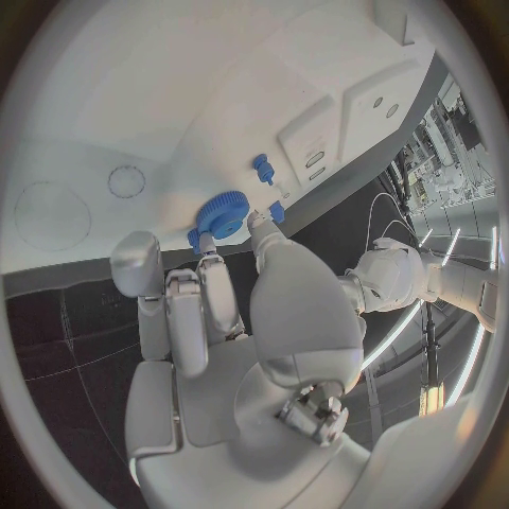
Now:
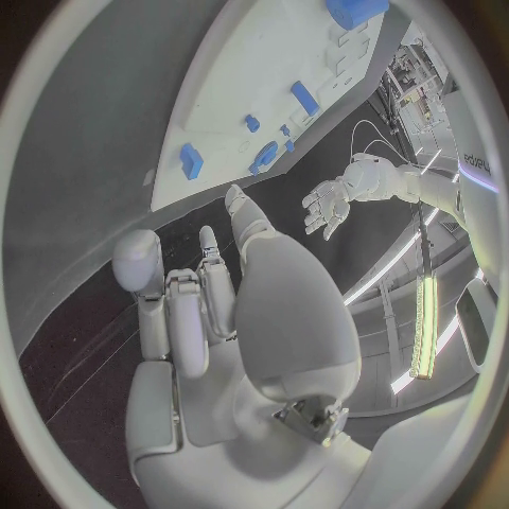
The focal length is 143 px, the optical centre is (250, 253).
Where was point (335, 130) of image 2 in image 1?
[339, 207]
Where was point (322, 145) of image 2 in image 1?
[322, 223]
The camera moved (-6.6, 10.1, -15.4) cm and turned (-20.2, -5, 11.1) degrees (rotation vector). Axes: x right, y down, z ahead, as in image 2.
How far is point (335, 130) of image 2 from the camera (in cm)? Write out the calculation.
In image 1: (339, 207)
Lens distortion: too large to triangulate
Estimated depth ~ 56.8 cm
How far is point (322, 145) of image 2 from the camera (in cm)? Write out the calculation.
In image 1: (322, 223)
Lens distortion: too large to triangulate
Estimated depth ~ 64.2 cm
